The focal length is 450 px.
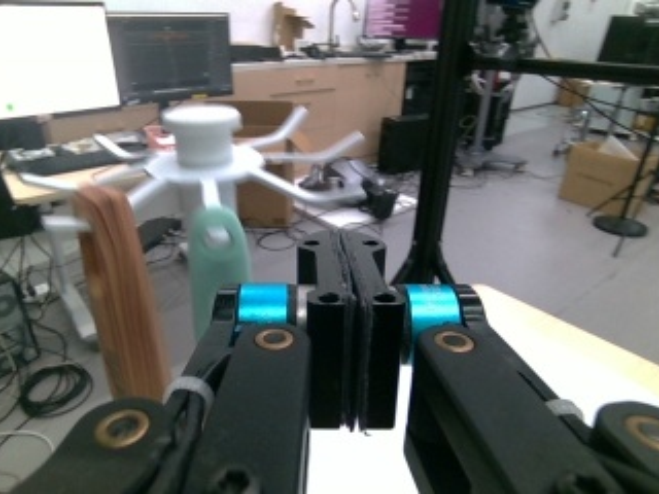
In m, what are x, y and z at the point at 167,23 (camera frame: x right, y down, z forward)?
(-0.616, -0.851, 1.647)

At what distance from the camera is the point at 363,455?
1.740 ft

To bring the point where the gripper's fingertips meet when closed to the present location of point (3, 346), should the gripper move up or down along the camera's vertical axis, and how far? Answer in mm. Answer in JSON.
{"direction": "down", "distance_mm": 321}

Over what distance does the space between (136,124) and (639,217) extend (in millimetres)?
2982

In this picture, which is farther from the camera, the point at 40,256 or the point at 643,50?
the point at 643,50

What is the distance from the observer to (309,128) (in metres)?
3.163

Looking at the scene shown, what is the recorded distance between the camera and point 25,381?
1.404 m

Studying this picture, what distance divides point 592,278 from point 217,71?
199.3cm

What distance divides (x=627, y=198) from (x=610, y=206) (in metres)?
0.128

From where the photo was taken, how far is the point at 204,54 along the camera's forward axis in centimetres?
180.0

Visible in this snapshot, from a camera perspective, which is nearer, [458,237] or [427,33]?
[458,237]

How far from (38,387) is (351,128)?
2680 millimetres

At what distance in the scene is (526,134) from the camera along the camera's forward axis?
4846mm

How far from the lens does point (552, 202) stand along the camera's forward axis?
3.142m

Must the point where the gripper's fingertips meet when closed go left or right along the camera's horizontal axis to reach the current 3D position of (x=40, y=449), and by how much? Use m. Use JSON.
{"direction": "left", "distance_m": 0.823}

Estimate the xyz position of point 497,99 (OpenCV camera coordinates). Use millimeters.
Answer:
(1384, -1225, 3815)

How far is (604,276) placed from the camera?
226.0cm

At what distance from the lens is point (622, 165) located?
2.832m

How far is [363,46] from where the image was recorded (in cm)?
356.0

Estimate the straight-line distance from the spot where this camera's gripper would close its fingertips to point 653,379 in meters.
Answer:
0.761

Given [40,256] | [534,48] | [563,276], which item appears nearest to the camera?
[534,48]

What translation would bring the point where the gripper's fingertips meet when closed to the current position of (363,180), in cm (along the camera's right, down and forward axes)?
(20.0, -41.6, 263.8)

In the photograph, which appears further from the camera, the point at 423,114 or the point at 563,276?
the point at 423,114

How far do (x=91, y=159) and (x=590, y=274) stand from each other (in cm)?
227.5

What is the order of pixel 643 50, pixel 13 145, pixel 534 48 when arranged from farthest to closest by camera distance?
pixel 643 50
pixel 13 145
pixel 534 48

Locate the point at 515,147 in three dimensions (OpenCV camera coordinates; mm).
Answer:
(1762, -952, 4389)

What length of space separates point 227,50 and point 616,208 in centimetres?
247.6
